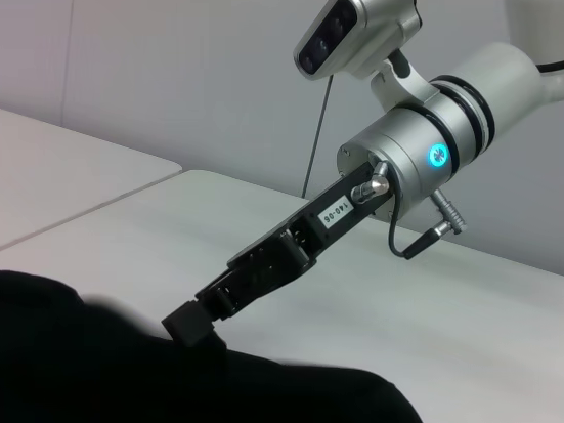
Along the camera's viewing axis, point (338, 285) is 610 mm out.
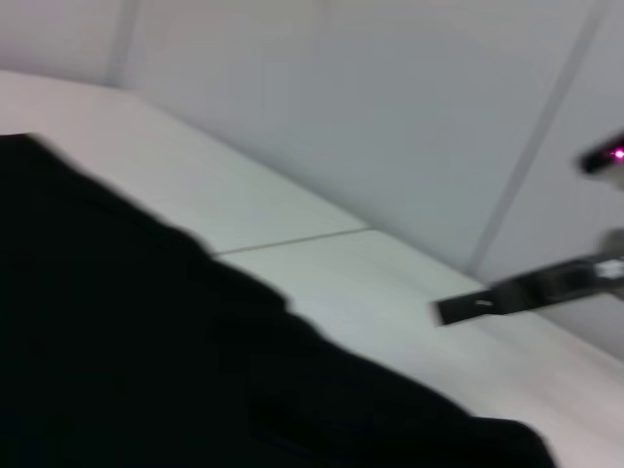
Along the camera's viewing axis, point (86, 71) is 1103 mm out.
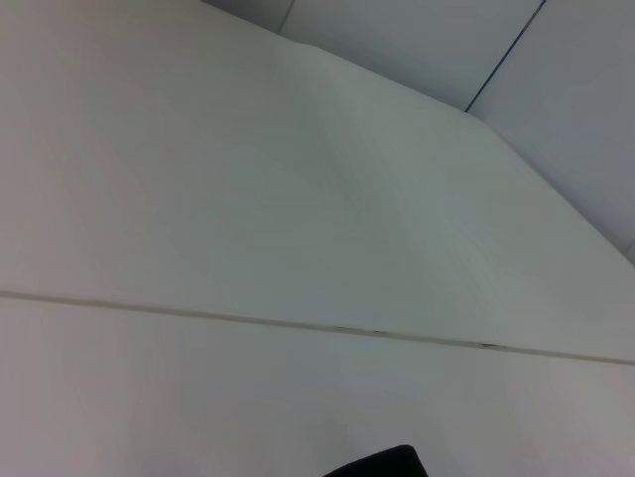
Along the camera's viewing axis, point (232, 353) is 311 mm out.
